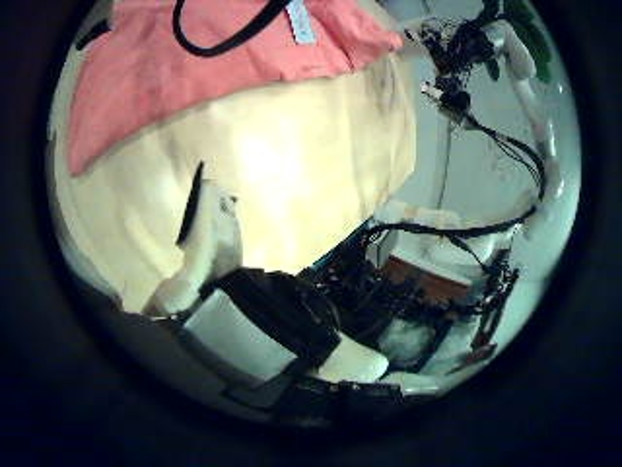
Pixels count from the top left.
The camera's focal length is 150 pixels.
The spot at (271, 160) lies at roughly 21.3 centimetres from the camera.
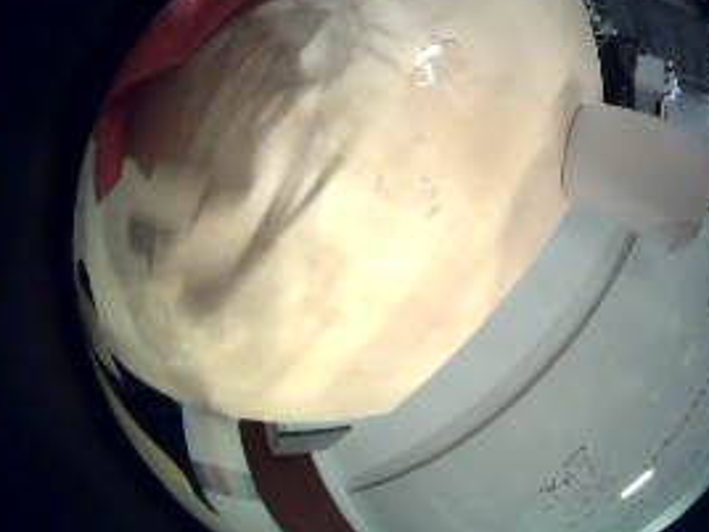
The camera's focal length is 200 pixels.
The spot at (437, 144) lies at roughly 10.9 centimetres from the camera.
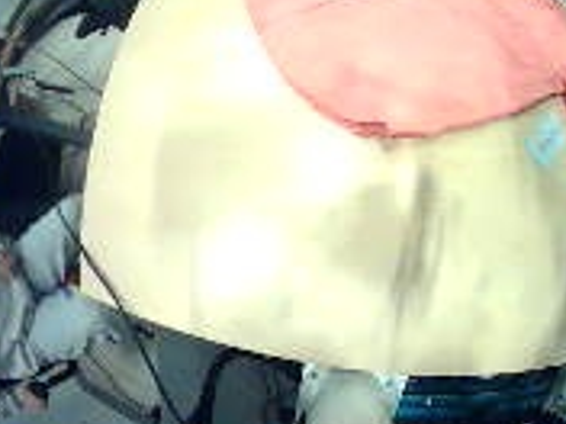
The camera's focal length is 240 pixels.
The spot at (101, 380) lies at roughly 117.4 centimetres from the camera.
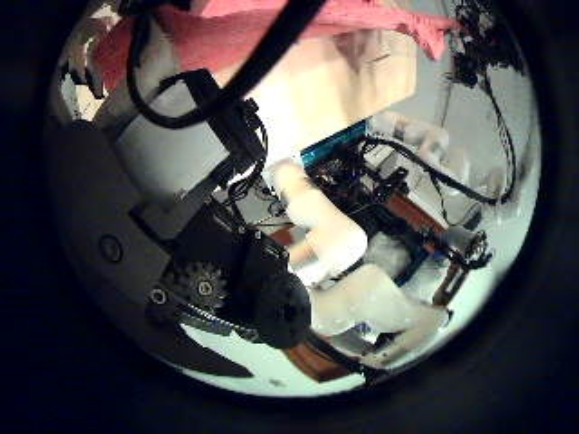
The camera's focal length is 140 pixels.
The spot at (379, 111) lies at roughly 46.6 centimetres from the camera.
